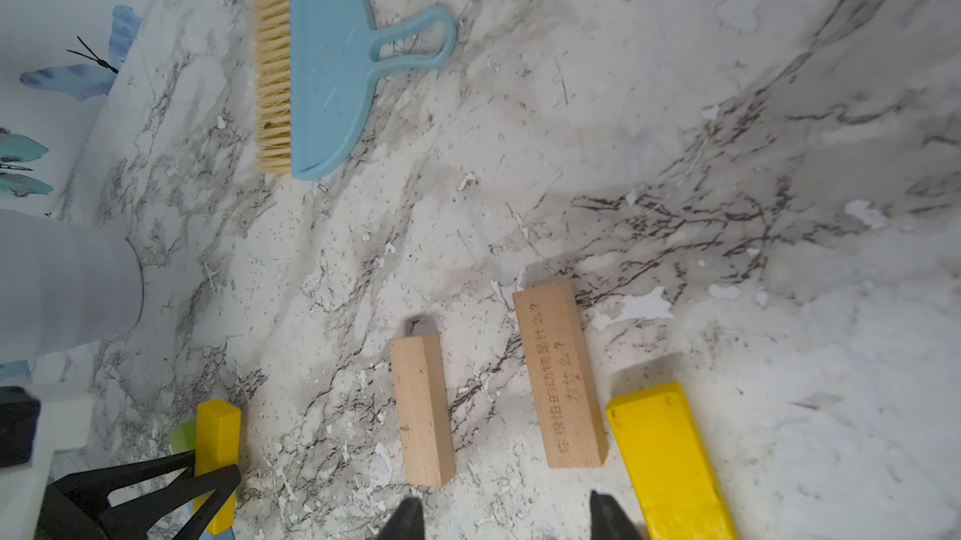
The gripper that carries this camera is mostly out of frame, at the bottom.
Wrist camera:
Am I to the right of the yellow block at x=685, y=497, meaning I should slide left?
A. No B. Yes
A. No
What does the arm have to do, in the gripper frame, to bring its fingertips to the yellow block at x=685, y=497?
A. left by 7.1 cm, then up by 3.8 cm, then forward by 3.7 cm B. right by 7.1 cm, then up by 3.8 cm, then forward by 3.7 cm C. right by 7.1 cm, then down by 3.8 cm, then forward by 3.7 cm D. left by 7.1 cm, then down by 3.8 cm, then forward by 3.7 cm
C. right by 7.1 cm, then down by 3.8 cm, then forward by 3.7 cm
